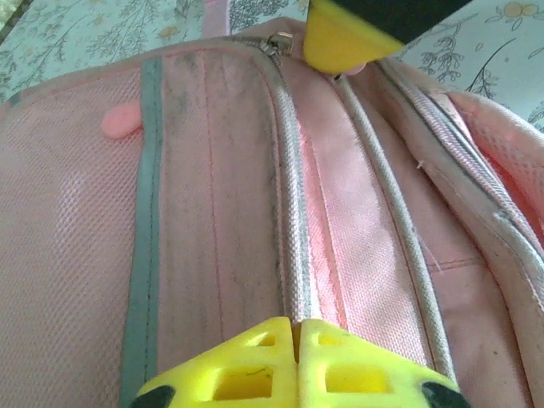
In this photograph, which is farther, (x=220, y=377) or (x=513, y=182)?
(x=513, y=182)

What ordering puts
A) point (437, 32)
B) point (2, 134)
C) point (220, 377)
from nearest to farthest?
point (220, 377)
point (2, 134)
point (437, 32)

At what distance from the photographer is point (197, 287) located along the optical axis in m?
0.125

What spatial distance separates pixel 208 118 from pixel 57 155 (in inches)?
2.54

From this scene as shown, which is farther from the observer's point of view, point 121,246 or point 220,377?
point 121,246

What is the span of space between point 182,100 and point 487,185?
114mm

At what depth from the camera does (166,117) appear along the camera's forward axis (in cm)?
14.8

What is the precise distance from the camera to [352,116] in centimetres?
14.7

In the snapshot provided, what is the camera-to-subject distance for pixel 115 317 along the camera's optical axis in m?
0.129

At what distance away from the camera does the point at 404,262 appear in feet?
0.405

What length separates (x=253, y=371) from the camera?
0.073 meters

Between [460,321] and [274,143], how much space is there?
8.4 centimetres

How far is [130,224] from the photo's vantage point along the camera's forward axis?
0.140 metres

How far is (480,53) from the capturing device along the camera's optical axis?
0.785 ft

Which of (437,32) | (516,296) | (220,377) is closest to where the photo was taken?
(220,377)

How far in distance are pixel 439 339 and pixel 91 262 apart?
115 millimetres

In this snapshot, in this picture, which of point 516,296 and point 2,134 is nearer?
point 516,296

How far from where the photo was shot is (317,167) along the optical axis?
5.45 inches

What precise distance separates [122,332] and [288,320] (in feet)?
0.211

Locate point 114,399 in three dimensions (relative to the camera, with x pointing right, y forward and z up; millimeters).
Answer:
(-48, 121, -60)

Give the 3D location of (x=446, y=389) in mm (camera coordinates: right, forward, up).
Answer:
(28, 60, -29)

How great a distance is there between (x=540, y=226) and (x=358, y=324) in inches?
2.94

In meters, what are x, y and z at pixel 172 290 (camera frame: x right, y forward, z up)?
(-0.032, 0.127, -0.028)
